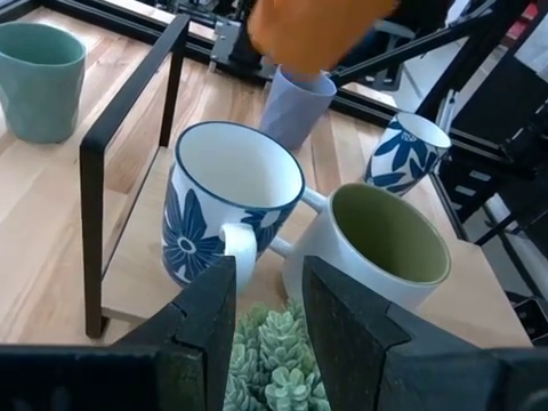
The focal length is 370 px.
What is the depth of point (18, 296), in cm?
28.2
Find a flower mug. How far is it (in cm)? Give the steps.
Location: (235, 175)
Endpoints: (165, 196), (285, 218)
Apparent size = sqrt((285 - 165)^2 + (218 - 196)^2) = 122 px
Physical size: about 7.7 cm
Distance from the camera = focal length * physical size / apparent size = 370 * 7.7 / 122 = 23.4 cm
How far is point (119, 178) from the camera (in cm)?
40.5
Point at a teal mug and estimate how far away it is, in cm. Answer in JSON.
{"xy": [33, 80], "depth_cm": 34.6}
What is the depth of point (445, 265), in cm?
25.2
